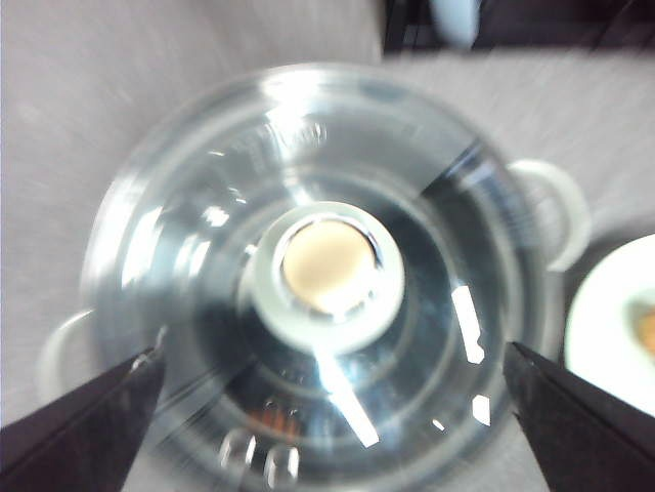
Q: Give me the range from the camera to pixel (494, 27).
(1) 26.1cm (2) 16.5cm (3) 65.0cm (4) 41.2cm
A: (4)
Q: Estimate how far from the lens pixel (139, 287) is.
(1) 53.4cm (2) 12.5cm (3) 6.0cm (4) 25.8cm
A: (4)
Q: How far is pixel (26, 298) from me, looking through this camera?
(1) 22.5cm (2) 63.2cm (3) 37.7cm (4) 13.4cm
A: (3)
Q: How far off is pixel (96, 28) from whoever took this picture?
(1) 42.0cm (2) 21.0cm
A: (1)
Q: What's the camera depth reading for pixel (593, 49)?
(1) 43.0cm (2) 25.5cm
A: (1)
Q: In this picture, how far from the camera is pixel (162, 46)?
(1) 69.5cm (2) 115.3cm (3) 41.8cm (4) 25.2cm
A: (3)
